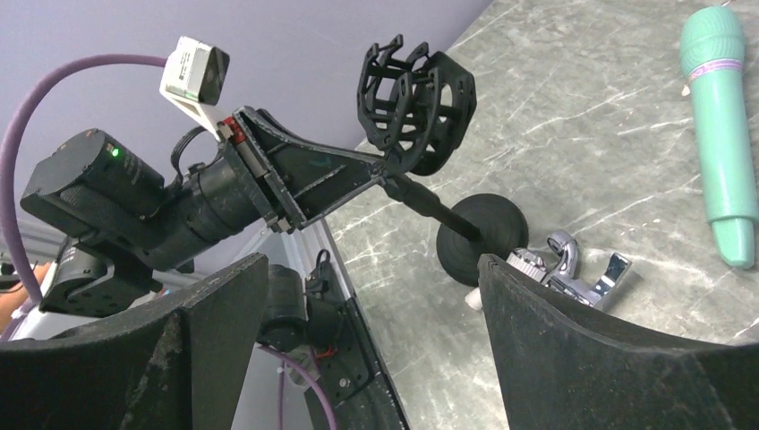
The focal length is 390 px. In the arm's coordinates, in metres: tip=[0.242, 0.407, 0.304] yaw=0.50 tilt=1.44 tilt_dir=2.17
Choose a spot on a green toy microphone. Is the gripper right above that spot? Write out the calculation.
Green toy microphone: at (712, 42)
Going straight down, the gripper lands at: (581, 365)
Offset right in the picture ≈ 0.181 m
Offset up in the picture ≈ 0.240 m
Picture right, in the arm's axes = (cos(yaw), sin(yaw)) = (cos(0.50), sin(0.50)) = (0.878, 0.479)
Picture up, in the arm's axes = (-sin(yaw), cos(yaw)) = (-0.479, 0.878)
Move = offset right × picture right + offset up × picture up = 0.181 × (0.878, 0.479) + 0.240 × (-0.479, 0.878) = (0.044, 0.297) m
Target = tip + move = (0.242, 0.407) + (0.044, 0.297) = (0.286, 0.704) m
Length of the move = √(0.044² + 0.297²) = 0.300 m
Lined up (within 0.02 m)? 0.300 ≥ 0.02, so no
